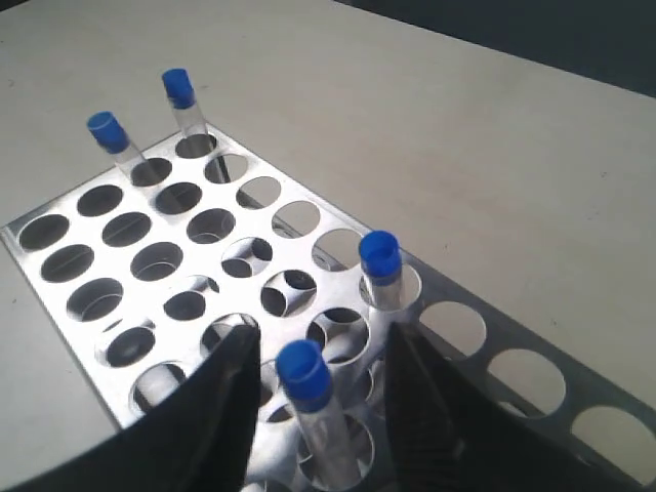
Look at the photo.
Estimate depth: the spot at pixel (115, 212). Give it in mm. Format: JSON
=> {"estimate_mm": 226}
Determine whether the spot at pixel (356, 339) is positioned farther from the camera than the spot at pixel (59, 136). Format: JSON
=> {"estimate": false}
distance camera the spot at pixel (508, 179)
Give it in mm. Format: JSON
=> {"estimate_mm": 332}
